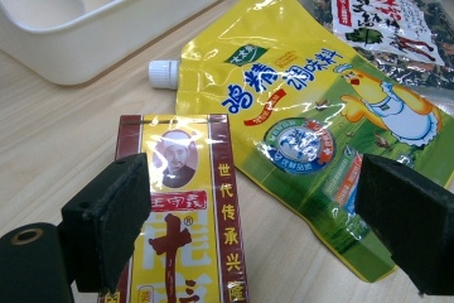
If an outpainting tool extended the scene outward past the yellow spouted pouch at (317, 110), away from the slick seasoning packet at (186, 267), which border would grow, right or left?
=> right
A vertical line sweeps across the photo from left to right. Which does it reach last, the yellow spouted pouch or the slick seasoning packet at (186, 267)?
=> the yellow spouted pouch
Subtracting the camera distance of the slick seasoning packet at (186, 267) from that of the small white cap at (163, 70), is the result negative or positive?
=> positive
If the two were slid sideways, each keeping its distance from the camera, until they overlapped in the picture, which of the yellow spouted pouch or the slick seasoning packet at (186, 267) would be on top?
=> the slick seasoning packet
